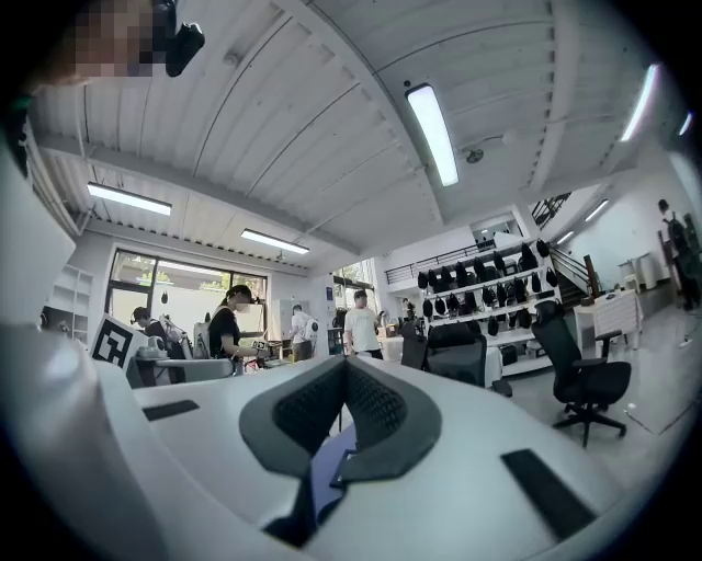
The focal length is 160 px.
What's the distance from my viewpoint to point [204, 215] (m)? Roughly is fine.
Approx. 2.0 metres.
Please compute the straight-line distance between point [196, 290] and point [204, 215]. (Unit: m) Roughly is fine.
Approx. 1.9 metres.
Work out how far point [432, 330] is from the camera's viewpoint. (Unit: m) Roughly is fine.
Approx. 1.2 metres.
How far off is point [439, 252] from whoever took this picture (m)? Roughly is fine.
Approx. 6.4 metres.
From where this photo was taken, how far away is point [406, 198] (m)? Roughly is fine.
Approx. 2.4 metres.
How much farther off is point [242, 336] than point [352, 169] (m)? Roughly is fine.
Approx. 1.7 metres.
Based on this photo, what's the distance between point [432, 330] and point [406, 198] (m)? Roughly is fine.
Approx. 2.0 metres.
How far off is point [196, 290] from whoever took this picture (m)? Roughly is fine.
Approx. 2.9 metres.
